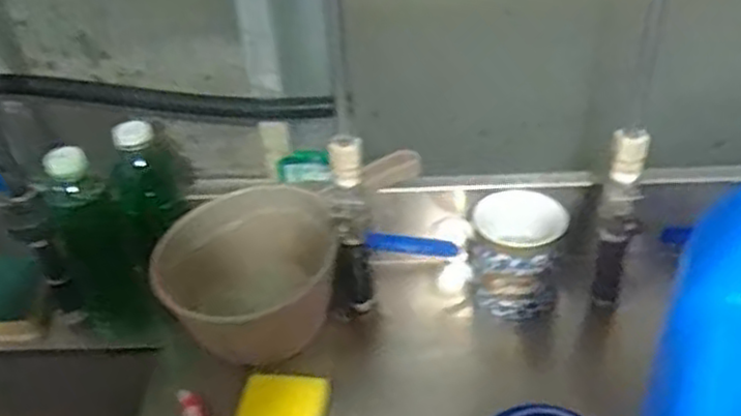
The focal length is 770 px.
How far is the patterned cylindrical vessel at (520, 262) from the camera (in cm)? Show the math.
Endpoints: (520, 189), (520, 320)
Real size ≈ 13.1 cm
Apparent size = 320 - 189 = 131 px
Depth = focal length · real size / apparent size = 770 · 13.1 / 131 = 77.0 cm
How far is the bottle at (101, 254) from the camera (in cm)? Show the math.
Endpoints: (60, 147), (130, 338)
Real size ≈ 20.5 cm
Apparent size = √((130 - 60)² + (338 - 147)²) = 203 px
Depth = focal length · real size / apparent size = 770 · 20.5 / 203 = 77.8 cm
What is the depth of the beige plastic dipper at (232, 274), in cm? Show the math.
Endpoints: (149, 274), (333, 274)
Real size ≈ 18.2 cm
Apparent size = 333 - 149 = 184 px
Depth = focal length · real size / apparent size = 770 · 18.2 / 184 = 76.2 cm
